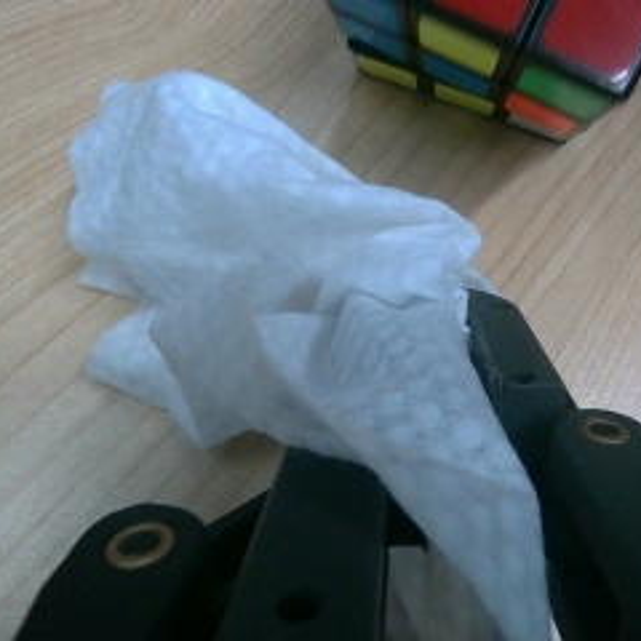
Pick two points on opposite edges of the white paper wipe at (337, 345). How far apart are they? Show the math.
Physical span ≈ 3.9 cm
Endpoints: (278, 439), (430, 200)
Apparent span = √((430 − 278)² + (439 − 200)²) = 283 px
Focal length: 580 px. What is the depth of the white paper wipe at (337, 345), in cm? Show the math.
Distance = focal length × physical span ÷ apparent span = 580 × 3.9 ÷ 283 = 8.0 cm
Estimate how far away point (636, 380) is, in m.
0.12
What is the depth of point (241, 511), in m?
0.07
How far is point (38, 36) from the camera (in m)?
0.13
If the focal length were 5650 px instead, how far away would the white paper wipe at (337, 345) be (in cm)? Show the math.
Distance = focal length × physical span ÷ apparent span = 5650 × 3.9 ÷ 283 = 77.9 cm
